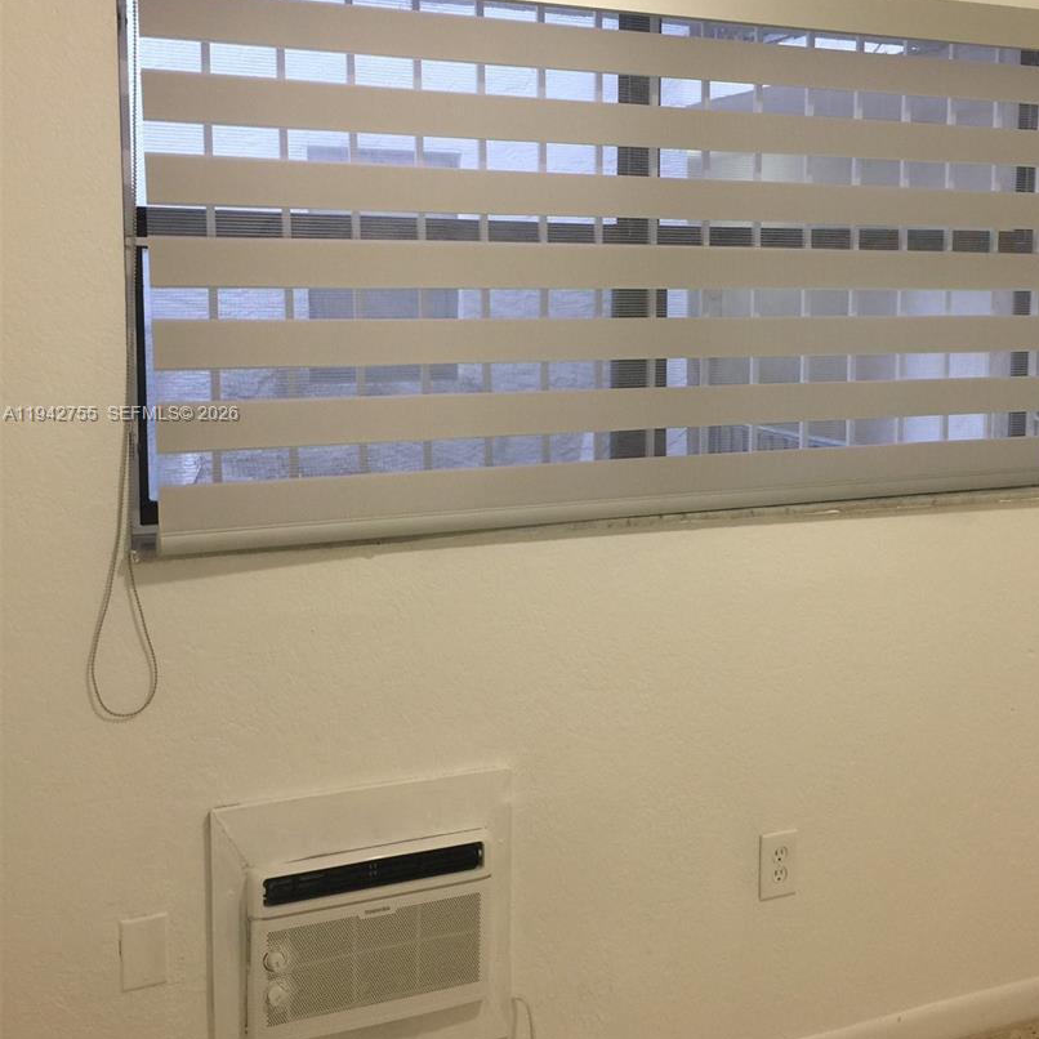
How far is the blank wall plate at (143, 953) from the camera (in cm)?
201.6
